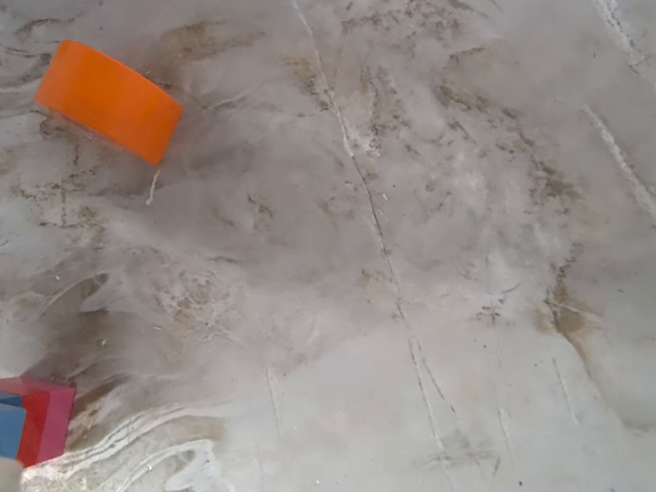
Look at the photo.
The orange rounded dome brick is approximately 3cm in width.
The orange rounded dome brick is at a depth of 25cm.
